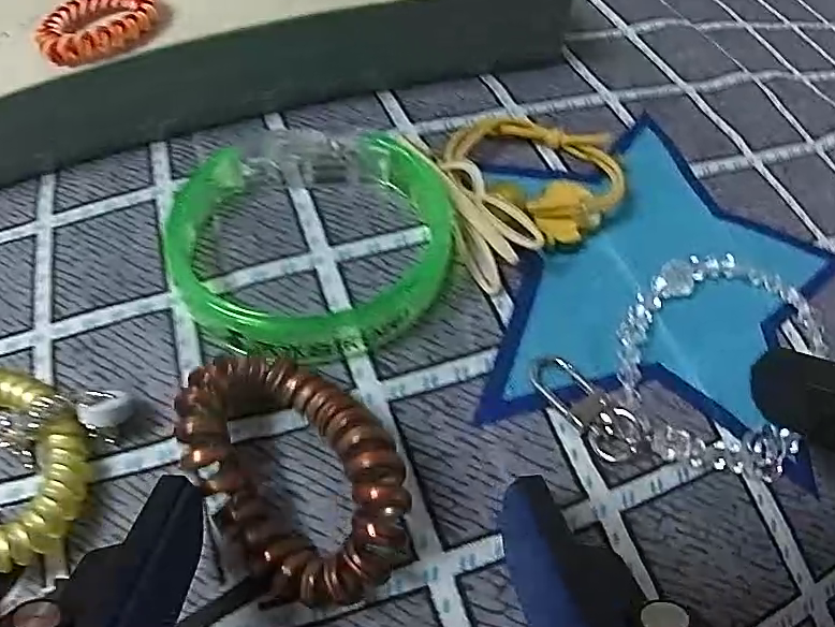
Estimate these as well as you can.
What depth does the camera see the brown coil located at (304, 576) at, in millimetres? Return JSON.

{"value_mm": 118}

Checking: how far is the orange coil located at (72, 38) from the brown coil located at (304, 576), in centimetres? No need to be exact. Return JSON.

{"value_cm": 22}

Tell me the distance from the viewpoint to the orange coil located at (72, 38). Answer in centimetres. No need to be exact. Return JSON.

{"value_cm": 23}

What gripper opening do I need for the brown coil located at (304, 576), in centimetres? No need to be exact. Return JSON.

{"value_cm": 4}

